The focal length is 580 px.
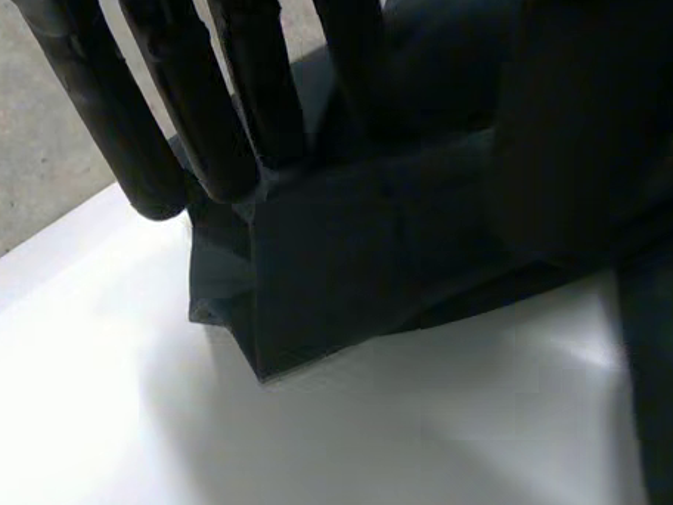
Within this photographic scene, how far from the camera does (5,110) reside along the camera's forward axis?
0.487 metres

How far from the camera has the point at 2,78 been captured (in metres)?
0.480

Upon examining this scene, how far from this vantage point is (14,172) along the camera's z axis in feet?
1.643

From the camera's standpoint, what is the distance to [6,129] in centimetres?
49.0

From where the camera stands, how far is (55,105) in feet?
1.661

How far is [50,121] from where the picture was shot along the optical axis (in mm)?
507

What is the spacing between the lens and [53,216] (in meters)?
0.523

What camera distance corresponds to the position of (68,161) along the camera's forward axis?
52.2 cm

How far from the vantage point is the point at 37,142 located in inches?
19.90
